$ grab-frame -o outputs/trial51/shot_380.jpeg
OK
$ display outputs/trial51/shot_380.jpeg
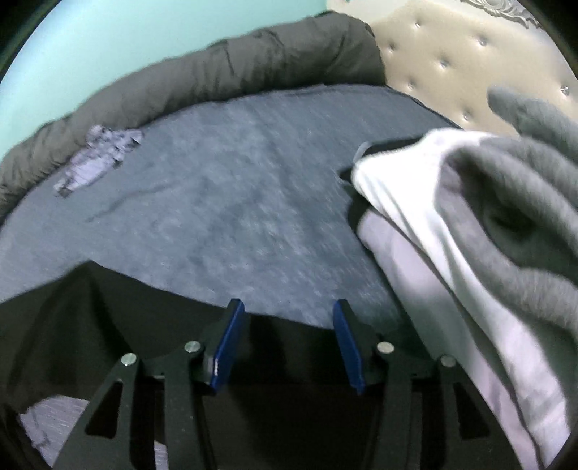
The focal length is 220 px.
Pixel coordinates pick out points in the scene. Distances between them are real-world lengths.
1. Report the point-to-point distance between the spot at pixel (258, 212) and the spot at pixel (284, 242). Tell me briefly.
That's roughly 0.048m.
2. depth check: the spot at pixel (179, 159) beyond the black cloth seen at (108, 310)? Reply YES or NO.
YES
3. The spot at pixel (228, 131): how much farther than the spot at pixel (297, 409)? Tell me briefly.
It's 0.231m deeper.
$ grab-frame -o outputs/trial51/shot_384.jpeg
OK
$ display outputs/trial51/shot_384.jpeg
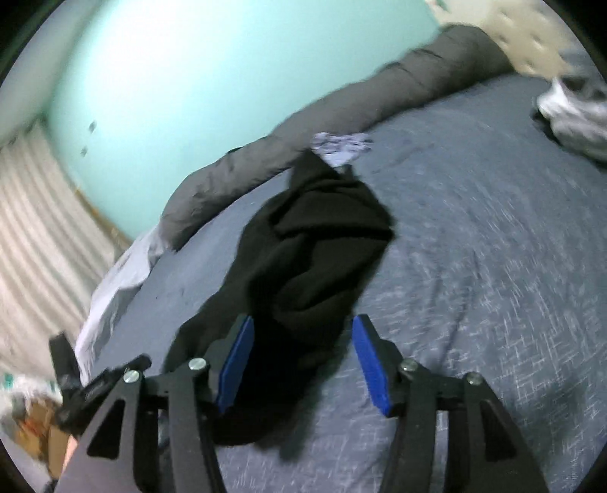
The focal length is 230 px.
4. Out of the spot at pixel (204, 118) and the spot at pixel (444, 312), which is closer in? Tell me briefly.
The spot at pixel (444, 312) is in front.
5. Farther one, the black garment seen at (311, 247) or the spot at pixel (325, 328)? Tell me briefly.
The black garment seen at (311, 247) is the farther one.
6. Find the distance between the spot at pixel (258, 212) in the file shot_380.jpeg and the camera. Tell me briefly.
Its depth is about 0.226m.
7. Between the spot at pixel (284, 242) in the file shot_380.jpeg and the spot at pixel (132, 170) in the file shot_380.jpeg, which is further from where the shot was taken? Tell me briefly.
Probably the spot at pixel (132, 170) in the file shot_380.jpeg.
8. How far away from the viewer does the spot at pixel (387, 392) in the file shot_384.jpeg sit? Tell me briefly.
About 0.070m.
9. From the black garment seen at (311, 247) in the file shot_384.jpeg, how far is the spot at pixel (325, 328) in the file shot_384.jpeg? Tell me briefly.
It comes to 0.093m.
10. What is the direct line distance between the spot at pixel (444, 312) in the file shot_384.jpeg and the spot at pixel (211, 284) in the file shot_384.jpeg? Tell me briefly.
That's roughly 0.471m.
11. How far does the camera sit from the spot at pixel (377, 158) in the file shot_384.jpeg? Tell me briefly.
It's about 0.481m away.
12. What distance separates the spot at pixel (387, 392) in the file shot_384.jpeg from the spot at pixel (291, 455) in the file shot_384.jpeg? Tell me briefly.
That's roughly 0.162m.
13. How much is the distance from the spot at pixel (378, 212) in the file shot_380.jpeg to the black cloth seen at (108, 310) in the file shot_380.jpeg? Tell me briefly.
Roughly 0.254m in a straight line.
